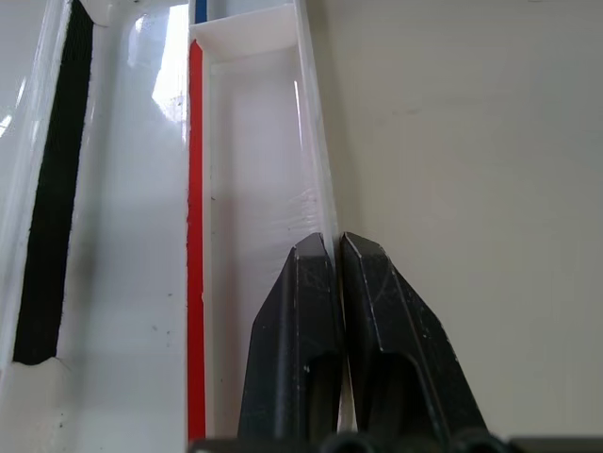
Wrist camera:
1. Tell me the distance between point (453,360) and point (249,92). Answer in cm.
10.3 centimetres
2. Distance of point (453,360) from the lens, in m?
0.061 metres
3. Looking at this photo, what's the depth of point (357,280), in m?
0.071 metres
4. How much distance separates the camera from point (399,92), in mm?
119 millimetres
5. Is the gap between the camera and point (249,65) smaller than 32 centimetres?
yes
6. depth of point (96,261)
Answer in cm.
10.6 centimetres
